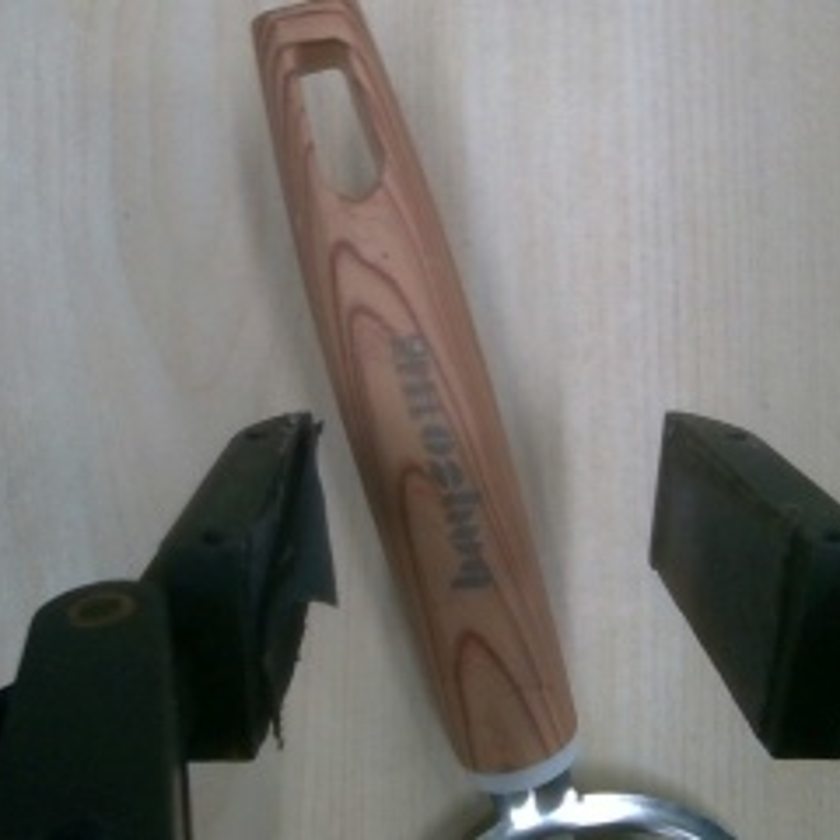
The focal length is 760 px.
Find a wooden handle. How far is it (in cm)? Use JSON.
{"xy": [421, 435], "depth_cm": 11.7}
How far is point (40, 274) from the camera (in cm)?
13.2
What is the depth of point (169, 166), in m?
0.132
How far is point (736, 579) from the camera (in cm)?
8.1
